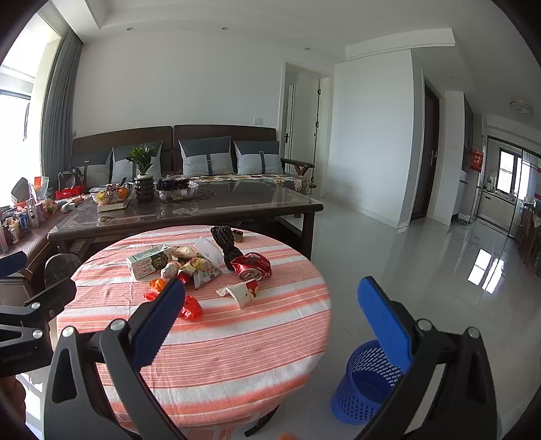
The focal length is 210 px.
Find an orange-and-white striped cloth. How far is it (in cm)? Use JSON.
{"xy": [220, 370], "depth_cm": 24.1}
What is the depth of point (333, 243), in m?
1.758
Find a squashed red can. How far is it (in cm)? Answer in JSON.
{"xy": [250, 266], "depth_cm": 43.9}
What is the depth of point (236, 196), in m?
1.065
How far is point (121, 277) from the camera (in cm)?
40.3
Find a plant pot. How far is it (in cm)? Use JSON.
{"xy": [143, 182], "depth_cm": 88.4}
